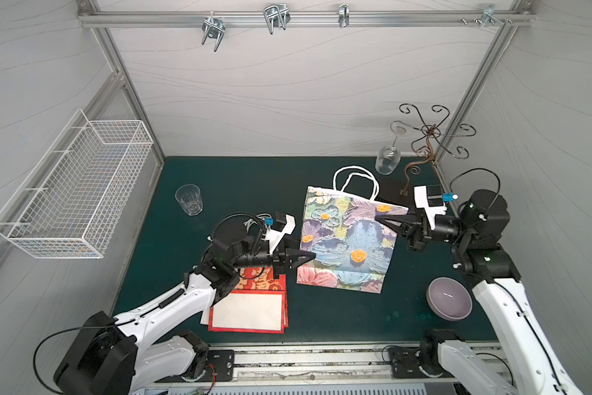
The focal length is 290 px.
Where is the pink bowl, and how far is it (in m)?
(447, 298), 0.846 m
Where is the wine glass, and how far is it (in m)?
(388, 157), 0.954 m
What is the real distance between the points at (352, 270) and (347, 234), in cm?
11.0
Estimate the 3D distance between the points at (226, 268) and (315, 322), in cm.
34.8
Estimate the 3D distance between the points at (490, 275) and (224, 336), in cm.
67.3
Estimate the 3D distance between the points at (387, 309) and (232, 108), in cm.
84.8
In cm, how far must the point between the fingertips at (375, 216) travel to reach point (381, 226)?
3.1
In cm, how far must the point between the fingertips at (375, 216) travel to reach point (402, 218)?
5.5
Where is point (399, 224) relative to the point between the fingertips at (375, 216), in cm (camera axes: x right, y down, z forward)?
5.3, 1.8, 0.7
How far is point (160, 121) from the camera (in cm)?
112.5
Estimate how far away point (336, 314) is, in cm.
83.1
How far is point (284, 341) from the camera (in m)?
0.797
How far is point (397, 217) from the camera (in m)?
0.592
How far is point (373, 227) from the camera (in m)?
0.635
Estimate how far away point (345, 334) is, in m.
0.797
